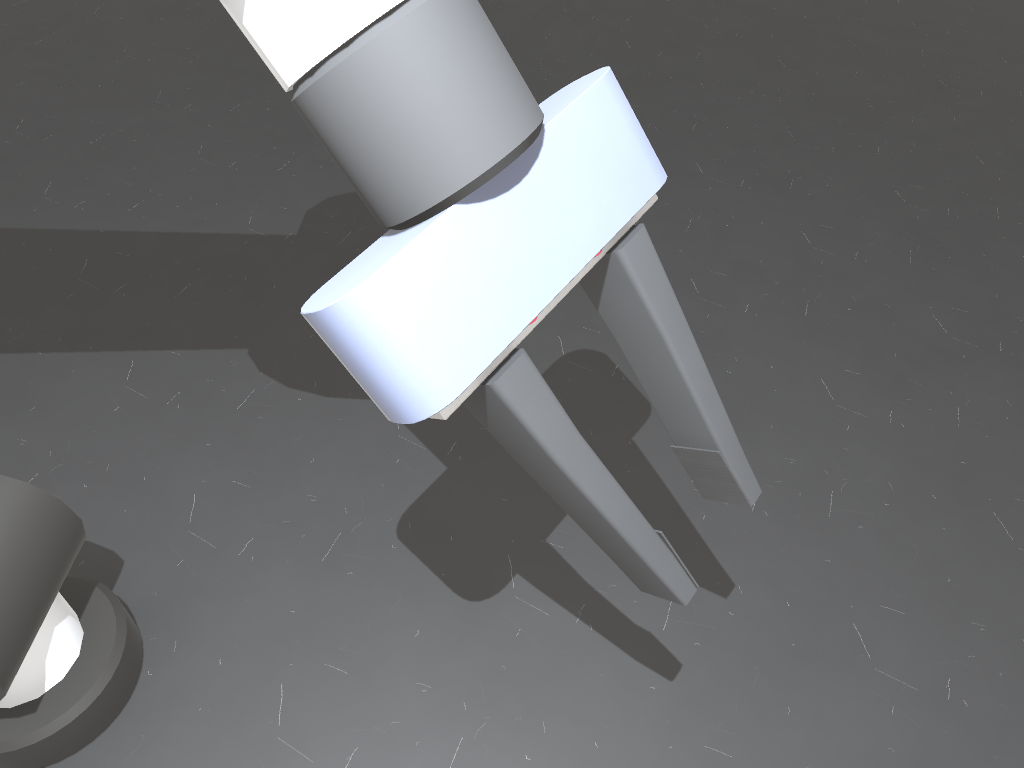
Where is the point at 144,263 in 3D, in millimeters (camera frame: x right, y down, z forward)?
(-335, -110, 681)

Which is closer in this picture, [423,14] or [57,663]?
[423,14]

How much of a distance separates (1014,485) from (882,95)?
2.153 ft

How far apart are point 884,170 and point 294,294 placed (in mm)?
670

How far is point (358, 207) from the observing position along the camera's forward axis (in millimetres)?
759

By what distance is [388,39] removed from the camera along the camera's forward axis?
0.182 m

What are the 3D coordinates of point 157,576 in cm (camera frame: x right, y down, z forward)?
(-22.1, 12.0, 46.6)

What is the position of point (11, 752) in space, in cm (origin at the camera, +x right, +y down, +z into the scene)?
(-24.4, 18.0, 36.5)

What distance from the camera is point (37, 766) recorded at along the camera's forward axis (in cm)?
38.2

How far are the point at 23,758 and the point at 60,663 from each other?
0.154 ft

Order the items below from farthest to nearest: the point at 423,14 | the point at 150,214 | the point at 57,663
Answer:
1. the point at 150,214
2. the point at 57,663
3. the point at 423,14

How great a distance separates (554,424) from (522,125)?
0.087 metres

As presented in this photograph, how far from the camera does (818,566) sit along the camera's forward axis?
0.491 meters

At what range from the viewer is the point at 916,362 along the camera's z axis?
633 mm

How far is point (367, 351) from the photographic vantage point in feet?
0.645

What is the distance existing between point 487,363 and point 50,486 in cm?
43.5

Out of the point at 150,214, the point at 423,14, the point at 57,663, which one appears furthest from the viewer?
the point at 150,214

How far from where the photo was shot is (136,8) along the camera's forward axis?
1095mm

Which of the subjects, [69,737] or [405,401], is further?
[69,737]

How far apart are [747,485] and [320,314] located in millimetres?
177

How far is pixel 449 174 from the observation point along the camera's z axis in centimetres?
19.6

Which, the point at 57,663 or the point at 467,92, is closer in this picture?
the point at 467,92

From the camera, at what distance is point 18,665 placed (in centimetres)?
33.5
